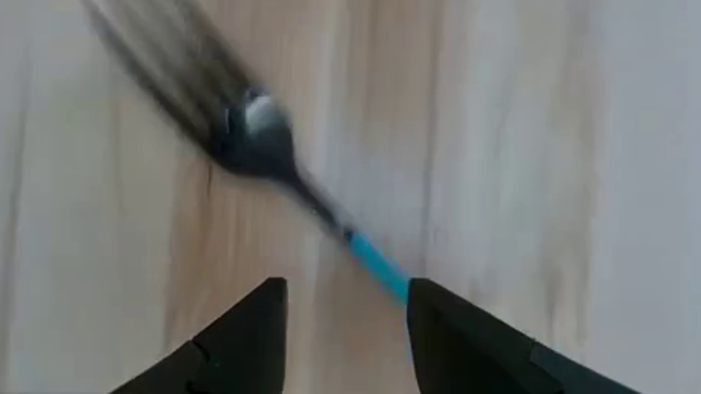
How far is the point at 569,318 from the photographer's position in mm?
161

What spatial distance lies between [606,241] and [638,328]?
30mm

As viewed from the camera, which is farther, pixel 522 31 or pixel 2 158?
pixel 522 31

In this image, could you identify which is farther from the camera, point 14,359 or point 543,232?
point 543,232

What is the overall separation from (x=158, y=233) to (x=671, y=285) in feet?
0.53

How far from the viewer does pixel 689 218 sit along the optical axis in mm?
170

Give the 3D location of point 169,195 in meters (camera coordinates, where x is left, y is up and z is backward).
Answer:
(0.053, 0.000, -0.141)

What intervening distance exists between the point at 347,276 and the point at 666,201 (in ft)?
0.35

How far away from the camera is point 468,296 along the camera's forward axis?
0.16m

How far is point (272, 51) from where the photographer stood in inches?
5.87

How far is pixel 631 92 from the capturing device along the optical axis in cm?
16.9

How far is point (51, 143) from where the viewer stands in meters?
0.14

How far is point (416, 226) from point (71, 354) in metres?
0.11

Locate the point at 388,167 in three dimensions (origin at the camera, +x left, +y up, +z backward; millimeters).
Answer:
(-11, 9, -153)

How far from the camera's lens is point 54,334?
0.13m

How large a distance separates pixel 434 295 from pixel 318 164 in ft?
0.21

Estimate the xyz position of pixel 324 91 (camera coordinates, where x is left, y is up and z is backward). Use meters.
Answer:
(0.008, 0.032, -0.151)

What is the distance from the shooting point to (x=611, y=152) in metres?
0.17

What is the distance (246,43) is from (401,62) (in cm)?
4.7

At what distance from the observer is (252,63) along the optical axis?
148mm

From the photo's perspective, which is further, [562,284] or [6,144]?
[562,284]
